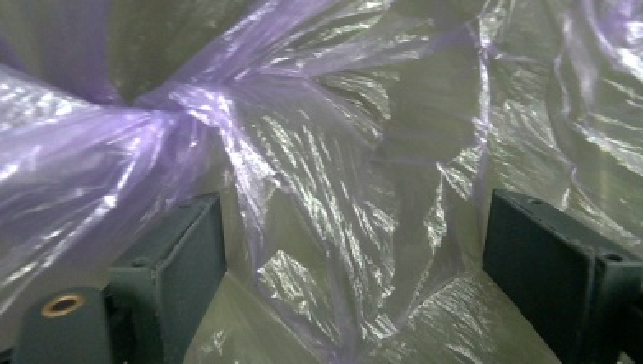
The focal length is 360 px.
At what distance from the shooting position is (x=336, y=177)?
0.112 m

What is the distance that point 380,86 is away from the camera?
0.118 meters

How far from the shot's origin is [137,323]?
6.4cm

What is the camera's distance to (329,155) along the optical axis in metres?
0.113

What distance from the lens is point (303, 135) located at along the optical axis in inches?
4.46

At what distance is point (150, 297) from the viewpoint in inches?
2.46

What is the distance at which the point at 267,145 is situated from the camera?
0.369 ft

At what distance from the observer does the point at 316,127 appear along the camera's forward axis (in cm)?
11.4

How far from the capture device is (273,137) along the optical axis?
0.370 feet
